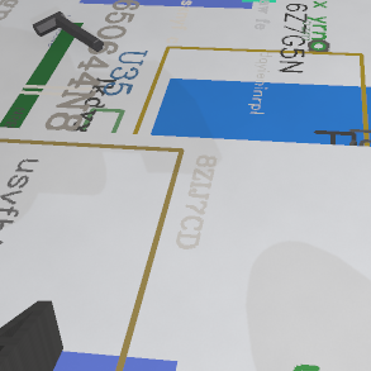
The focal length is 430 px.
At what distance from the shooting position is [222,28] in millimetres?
314

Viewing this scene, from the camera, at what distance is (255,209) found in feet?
0.708

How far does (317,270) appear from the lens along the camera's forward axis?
190mm

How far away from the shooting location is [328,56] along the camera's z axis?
27.8 centimetres

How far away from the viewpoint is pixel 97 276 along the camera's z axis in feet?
0.690

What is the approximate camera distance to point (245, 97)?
0.876 ft

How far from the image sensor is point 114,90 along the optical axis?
0.289 meters

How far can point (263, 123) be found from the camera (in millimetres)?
251

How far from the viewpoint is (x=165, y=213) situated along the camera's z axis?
0.225 metres
